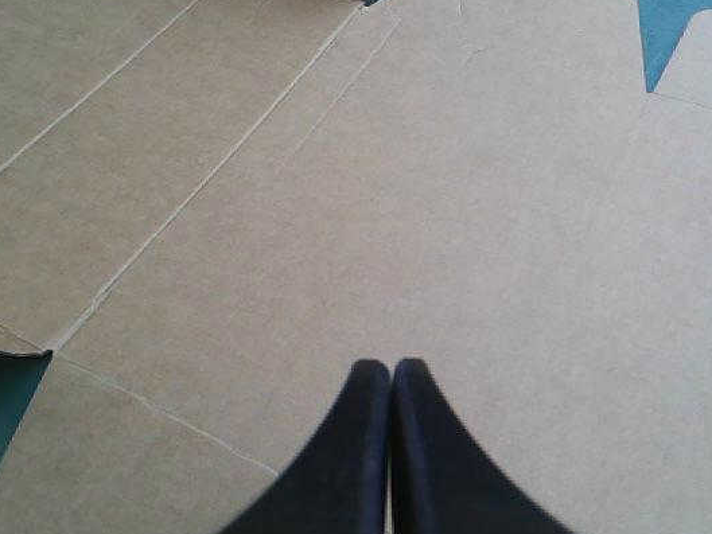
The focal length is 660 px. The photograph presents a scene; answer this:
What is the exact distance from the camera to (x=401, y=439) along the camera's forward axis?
94 millimetres

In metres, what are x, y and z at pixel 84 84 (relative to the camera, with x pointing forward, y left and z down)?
(0.387, 0.157, -0.106)

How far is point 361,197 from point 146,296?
0.113 meters

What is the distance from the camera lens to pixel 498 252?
31.5 centimetres

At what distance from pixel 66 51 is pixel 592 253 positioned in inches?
12.79

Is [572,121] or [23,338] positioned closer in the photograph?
[23,338]

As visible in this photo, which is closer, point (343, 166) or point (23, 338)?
point (23, 338)

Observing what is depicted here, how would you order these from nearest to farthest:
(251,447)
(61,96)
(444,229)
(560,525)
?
(560,525)
(251,447)
(444,229)
(61,96)

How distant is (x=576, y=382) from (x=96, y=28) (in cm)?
34.9

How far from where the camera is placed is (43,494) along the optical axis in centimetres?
25.9

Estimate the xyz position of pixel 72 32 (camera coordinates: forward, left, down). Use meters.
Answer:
(0.414, 0.175, -0.145)

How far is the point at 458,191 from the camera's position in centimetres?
33.6

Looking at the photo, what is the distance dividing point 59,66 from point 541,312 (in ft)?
1.014

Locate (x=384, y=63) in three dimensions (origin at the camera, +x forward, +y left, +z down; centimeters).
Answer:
(39.2, -1.7, -12.2)

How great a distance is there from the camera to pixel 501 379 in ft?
0.915

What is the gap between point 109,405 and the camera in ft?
0.912

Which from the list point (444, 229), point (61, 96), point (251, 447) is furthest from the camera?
point (61, 96)

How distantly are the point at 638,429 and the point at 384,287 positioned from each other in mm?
120

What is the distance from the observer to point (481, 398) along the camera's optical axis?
0.275 meters

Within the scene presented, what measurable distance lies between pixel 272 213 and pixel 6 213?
0.427 ft

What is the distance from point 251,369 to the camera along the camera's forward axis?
0.285 metres

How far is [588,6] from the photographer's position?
41.8cm

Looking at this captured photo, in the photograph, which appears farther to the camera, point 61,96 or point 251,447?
point 61,96
